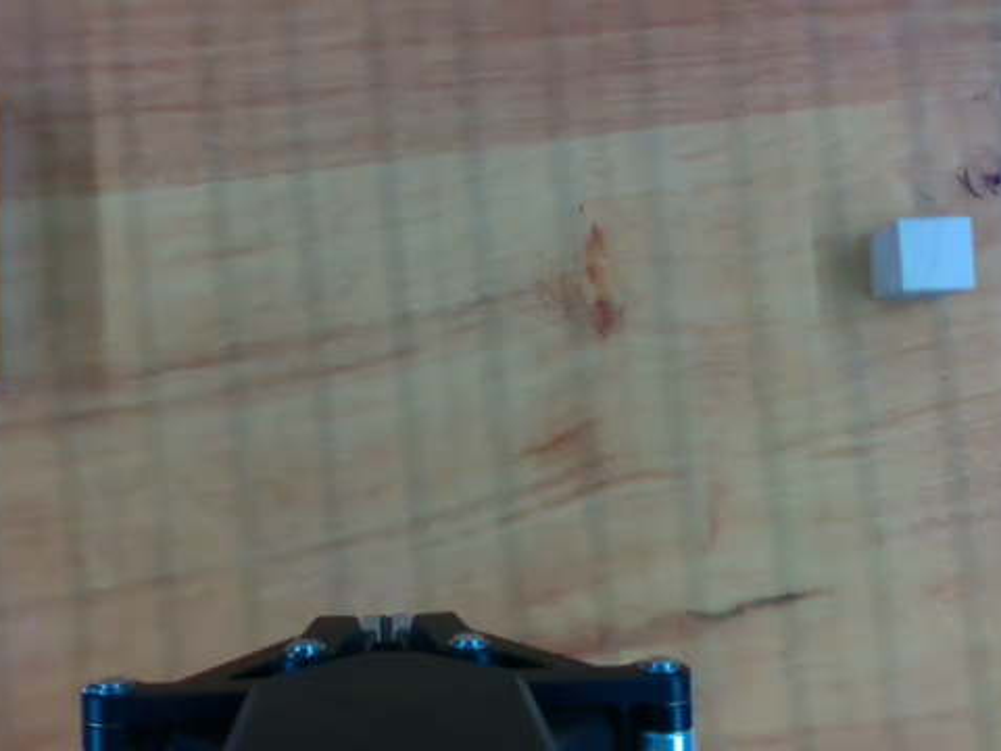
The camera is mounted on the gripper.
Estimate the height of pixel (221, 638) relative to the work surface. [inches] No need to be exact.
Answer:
0 inches.
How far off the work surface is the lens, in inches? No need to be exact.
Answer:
17 inches.
